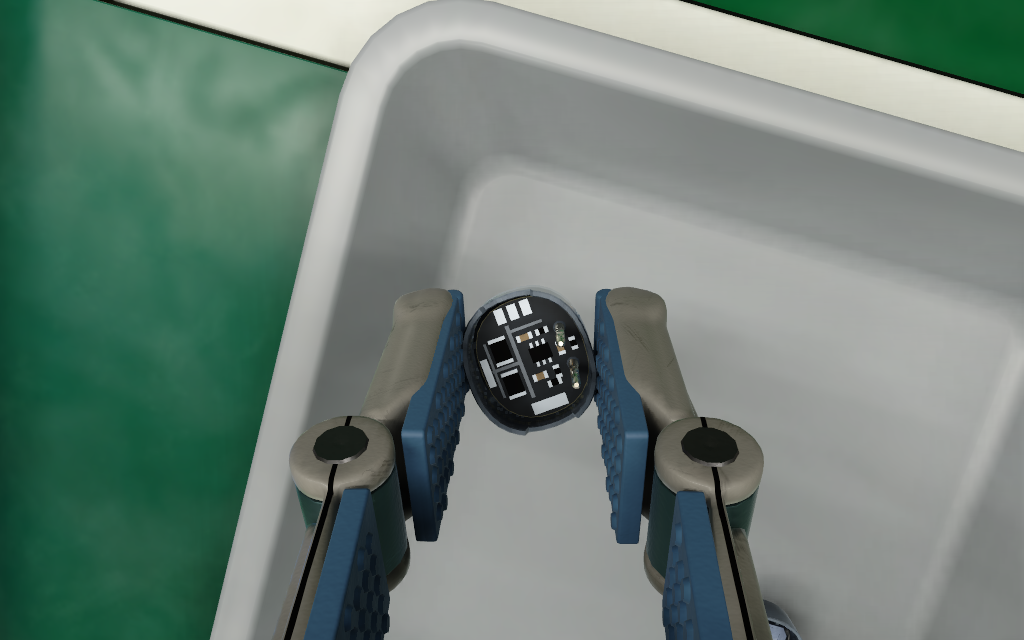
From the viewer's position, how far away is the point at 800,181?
0.666ft

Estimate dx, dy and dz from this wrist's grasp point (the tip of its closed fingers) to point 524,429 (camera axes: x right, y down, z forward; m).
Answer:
(-0.001, 0.010, 0.008)

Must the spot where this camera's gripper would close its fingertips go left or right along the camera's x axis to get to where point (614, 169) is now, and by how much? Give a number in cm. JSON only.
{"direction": "right", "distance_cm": 2.8}

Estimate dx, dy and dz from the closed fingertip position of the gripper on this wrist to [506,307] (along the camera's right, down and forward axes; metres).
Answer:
(-0.004, -0.014, 0.011)

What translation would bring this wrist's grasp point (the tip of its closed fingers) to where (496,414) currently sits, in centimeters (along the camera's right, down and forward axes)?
(-0.6, 0.8, 1.0)

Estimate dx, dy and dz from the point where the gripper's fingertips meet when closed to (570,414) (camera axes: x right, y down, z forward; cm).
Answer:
(0.9, 0.8, 1.0)

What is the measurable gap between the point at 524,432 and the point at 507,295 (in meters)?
0.028

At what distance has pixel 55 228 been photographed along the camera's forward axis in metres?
0.243

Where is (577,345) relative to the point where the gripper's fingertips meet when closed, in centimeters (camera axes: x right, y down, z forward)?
(1.0, -0.7, 1.0)

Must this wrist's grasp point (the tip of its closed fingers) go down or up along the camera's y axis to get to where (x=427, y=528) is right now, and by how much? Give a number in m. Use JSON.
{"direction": "down", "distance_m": 0.022}

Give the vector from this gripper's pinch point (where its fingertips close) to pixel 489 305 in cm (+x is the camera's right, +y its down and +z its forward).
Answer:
(-0.8, -1.5, 0.7)

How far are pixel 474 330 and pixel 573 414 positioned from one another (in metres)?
0.027

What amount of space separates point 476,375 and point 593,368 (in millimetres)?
25

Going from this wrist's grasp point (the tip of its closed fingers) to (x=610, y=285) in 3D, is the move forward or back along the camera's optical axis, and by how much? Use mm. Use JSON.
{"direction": "forward", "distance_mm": 98}

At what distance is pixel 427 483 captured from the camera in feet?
0.364

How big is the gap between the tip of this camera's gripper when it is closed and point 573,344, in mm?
16

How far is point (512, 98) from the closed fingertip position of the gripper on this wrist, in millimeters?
101

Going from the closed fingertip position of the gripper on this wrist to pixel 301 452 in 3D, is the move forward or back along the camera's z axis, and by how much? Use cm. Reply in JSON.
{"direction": "back", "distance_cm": 3.4}

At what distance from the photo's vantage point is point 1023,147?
0.226m

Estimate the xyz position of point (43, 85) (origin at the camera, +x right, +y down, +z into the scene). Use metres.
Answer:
(-0.155, -0.078, 0.237)
